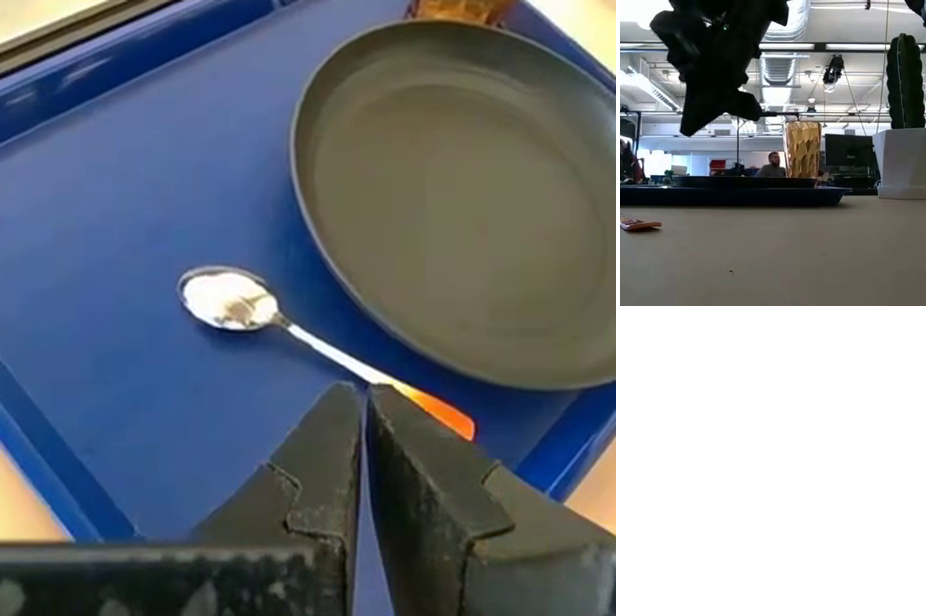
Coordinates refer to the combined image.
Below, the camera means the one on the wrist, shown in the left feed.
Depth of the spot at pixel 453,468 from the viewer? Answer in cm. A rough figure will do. 7cm, roughly.
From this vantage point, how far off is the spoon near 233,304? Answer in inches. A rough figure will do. Roughly 13in from the viewpoint.
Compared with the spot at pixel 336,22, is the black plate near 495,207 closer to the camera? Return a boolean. true
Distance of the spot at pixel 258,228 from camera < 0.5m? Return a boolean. true
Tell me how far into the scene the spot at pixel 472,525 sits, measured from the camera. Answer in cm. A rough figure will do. 6cm, roughly.
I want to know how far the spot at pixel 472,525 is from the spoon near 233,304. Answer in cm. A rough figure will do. That's roughly 27cm.
